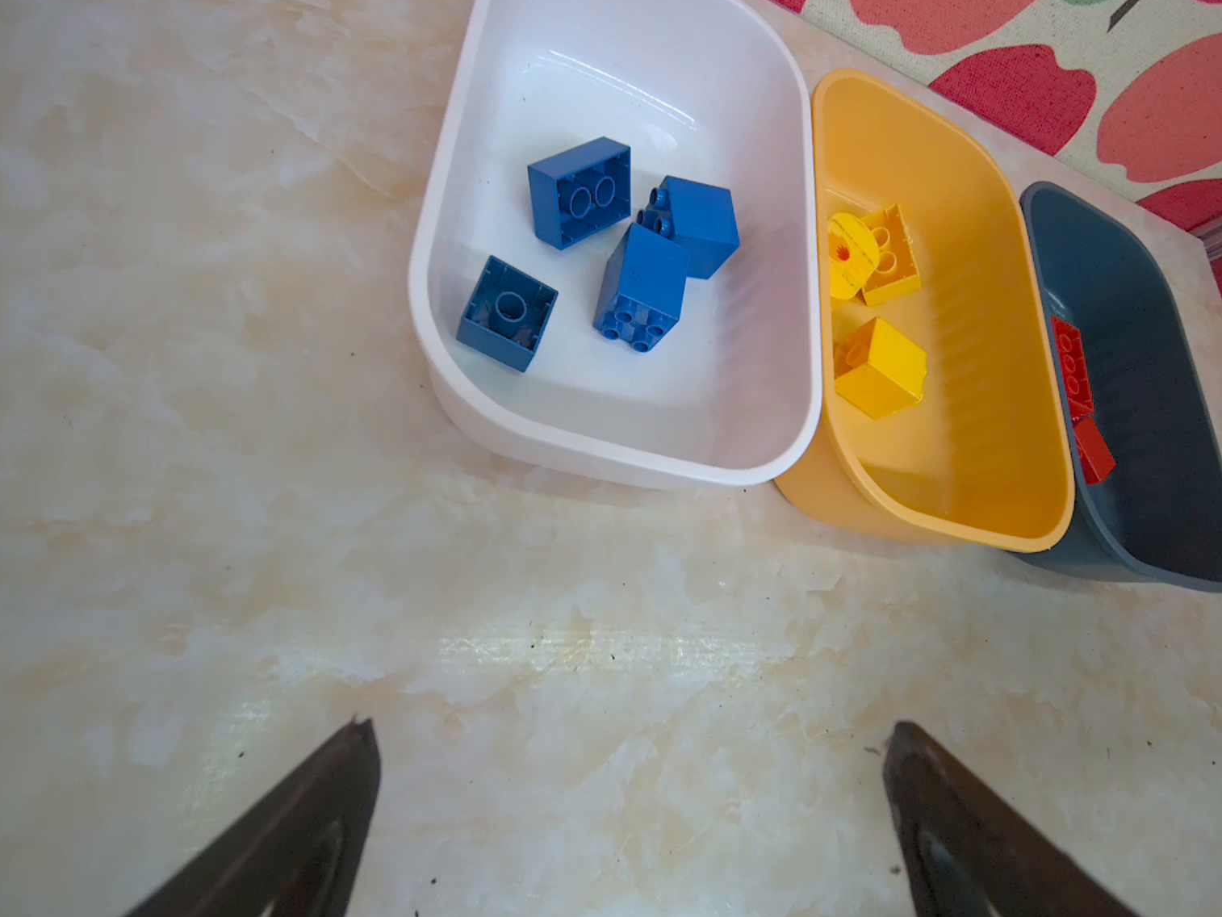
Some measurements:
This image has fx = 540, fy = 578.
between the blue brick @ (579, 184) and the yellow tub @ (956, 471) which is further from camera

the yellow tub

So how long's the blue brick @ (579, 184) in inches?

2.1 inches

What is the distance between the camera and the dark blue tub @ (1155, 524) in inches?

14.5 inches

